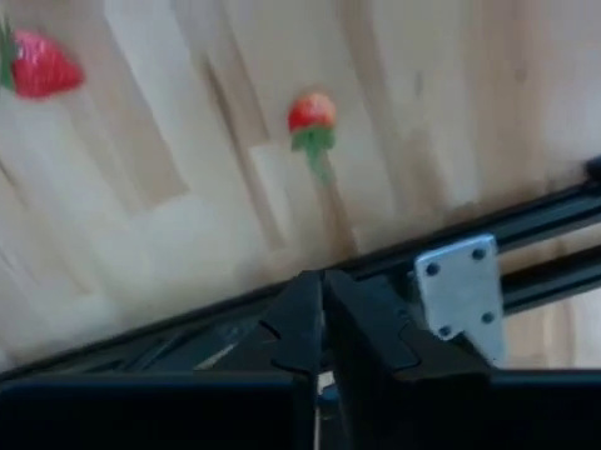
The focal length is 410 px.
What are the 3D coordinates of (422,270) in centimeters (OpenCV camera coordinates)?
(7.6, 2.9, 25.9)

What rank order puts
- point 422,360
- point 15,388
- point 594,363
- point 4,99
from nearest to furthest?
point 15,388 < point 422,360 < point 4,99 < point 594,363

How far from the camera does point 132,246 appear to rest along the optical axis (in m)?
0.261

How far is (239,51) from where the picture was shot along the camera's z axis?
218mm

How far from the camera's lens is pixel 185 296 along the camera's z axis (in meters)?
0.281

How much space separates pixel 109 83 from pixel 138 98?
0.054ft

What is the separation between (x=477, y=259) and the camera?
0.260 meters

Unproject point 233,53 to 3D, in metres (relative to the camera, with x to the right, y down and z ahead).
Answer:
(-0.036, -0.093, 0.218)

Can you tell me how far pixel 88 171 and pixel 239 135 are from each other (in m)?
0.092

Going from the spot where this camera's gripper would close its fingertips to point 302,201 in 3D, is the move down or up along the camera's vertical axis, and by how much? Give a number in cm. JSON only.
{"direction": "up", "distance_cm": 3.3}

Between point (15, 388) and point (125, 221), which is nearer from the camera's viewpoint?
point (15, 388)

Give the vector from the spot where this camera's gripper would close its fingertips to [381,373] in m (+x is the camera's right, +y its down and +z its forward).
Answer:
(0.005, 0.005, -0.047)

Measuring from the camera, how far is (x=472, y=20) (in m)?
0.223

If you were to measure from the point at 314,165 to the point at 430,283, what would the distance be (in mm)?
105

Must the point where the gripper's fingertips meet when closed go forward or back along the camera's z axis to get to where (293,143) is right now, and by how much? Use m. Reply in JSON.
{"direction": "forward", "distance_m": 0.133}

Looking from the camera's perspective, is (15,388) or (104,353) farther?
(104,353)

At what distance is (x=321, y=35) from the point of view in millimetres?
219

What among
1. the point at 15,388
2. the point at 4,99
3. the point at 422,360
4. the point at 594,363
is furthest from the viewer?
the point at 594,363

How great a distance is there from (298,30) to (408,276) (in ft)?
0.515

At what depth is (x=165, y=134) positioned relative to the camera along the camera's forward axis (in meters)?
0.233

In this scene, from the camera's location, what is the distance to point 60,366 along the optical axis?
0.283 metres

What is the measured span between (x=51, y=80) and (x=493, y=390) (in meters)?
0.228

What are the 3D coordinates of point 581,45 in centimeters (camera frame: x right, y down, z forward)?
(16.0, -10.2, 23.5)

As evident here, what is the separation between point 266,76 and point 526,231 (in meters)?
0.189

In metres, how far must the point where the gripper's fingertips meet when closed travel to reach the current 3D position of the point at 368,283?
0.138

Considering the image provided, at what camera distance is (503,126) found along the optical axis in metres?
0.251

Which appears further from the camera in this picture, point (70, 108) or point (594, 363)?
point (594, 363)
